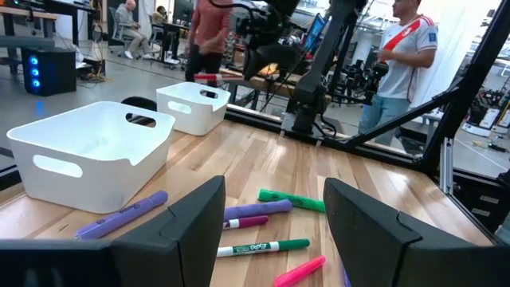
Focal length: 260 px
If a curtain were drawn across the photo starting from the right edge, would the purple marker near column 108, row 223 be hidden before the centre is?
No.
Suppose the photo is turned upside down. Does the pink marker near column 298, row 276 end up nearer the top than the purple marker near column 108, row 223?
Yes.
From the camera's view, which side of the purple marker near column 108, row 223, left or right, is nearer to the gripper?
Right.
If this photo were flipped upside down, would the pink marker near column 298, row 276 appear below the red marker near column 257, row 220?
No.
